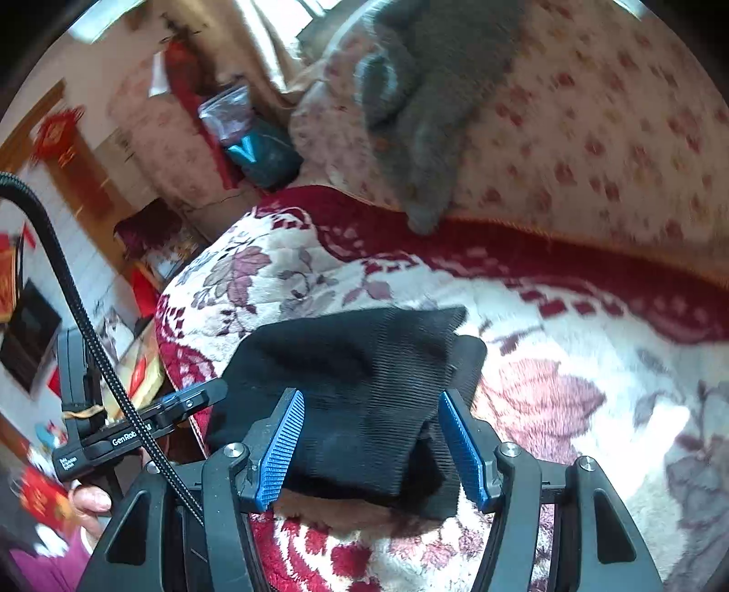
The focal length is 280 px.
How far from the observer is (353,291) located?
389 mm

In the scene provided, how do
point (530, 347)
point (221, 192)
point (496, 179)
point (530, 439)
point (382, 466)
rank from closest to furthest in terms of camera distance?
point (382, 466) → point (530, 439) → point (530, 347) → point (496, 179) → point (221, 192)

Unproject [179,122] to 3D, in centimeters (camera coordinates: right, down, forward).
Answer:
(-88.4, -93.2, 83.6)

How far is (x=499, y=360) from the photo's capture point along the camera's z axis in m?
0.206

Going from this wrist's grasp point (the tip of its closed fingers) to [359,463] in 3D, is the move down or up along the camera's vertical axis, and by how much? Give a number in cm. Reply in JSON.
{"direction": "down", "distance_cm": 3.5}

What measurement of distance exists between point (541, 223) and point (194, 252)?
1.438 meters

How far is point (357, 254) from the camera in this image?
489 millimetres

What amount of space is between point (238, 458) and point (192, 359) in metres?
0.439

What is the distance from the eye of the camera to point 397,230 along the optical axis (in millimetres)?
462

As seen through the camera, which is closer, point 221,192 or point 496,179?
point 496,179

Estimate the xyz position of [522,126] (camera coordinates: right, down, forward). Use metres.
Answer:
(0.205, -0.259, 0.263)

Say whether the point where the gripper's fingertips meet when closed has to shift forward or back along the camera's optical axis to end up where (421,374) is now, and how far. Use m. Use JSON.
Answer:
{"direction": "forward", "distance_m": 0.025}

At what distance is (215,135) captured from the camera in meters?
0.648

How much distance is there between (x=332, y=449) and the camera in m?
0.141

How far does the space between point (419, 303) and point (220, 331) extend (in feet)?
1.122

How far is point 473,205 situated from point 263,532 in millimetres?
477

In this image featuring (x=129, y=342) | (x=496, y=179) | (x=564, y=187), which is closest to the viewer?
(x=564, y=187)

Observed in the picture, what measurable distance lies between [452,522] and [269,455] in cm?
13.2

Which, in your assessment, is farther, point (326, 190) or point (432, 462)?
point (326, 190)

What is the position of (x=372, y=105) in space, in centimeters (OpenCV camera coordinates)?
(0.8, -37.3, 38.0)

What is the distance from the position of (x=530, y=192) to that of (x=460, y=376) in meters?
0.289

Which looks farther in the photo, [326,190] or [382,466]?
[326,190]

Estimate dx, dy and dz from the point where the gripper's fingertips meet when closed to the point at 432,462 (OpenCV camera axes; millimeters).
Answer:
(33, 38, 2)

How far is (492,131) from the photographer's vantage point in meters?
0.299

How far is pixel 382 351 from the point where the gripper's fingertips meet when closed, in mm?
47

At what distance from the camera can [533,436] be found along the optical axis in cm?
14.9

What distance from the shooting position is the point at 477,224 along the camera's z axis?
36.8 centimetres
